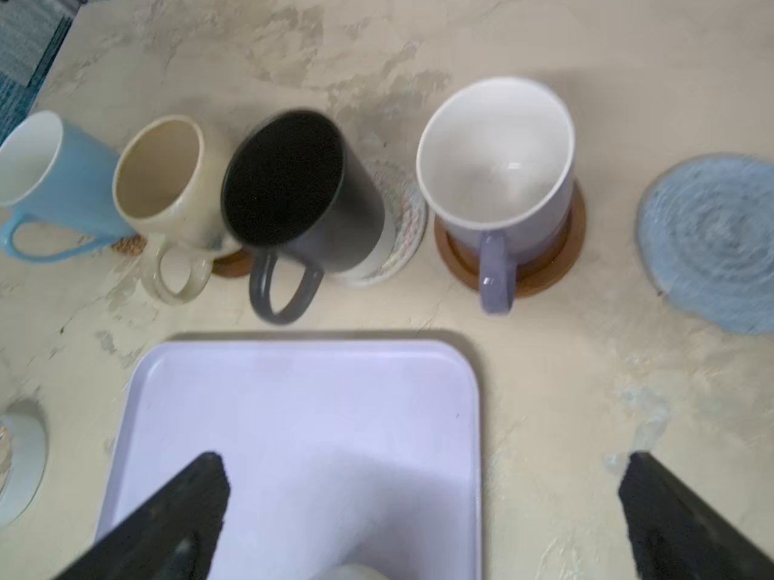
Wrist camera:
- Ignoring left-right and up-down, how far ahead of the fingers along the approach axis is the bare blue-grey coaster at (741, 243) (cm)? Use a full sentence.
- Measured along the approach axis, the fingertips are short of the bare blue-grey coaster at (741, 243) by 17.2 cm.
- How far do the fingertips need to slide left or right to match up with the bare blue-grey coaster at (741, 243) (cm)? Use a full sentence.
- Seen from the wrist camera, the bare blue-grey coaster at (741, 243) is offset from the fingertips by 19.9 cm right.
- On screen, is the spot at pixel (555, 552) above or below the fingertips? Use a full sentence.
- The spot at pixel (555, 552) appears below the fingertips in the picture.
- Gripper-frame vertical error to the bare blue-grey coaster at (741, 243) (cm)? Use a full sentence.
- In the gripper's own frame, the vertical correction needed to align with the bare blue-grey coaster at (741, 243) is 2.4 cm down.
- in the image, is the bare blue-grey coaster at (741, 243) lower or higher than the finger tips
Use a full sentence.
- The bare blue-grey coaster at (741, 243) is higher in the image.
